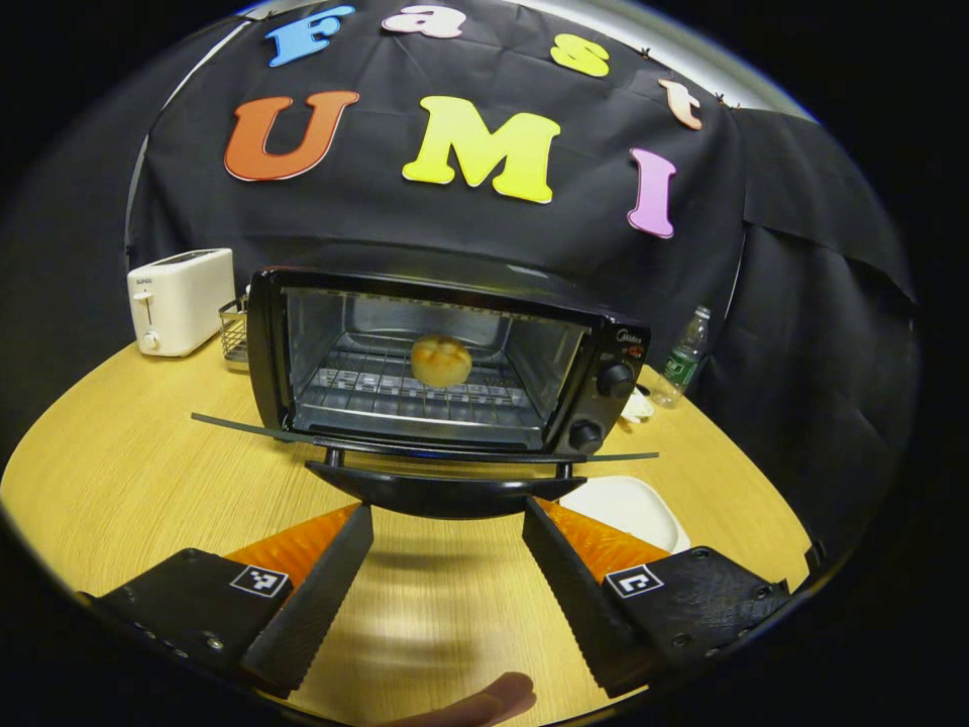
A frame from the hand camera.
Coming at the white toaster from the same side as the black handle: is that the left or right in the camera image?
a. left
b. right
Answer:
b. right
If the white toaster were shoved to the right across the picture, would it head toward the edge or the middle?
a. the edge
b. the middle
Answer:
b. the middle
Moving the white toaster and the black handle only sideways so that one eclipses the other as seen from the camera, which gets eclipsed, the black handle or the white toaster?
a. the white toaster
b. the black handle
Answer:
a. the white toaster
If a sonar at the camera pinged, whose echo would come back last, the white toaster or the black handle?
a. the black handle
b. the white toaster
Answer:
b. the white toaster
